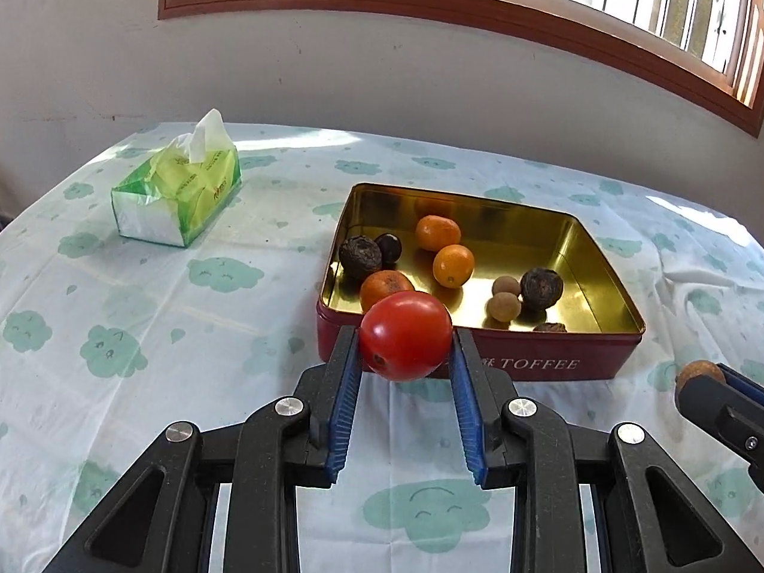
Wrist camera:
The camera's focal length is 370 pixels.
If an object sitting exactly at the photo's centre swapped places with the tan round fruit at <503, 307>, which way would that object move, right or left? Right.
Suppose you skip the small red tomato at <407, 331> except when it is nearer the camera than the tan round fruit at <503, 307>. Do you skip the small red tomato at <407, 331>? No.
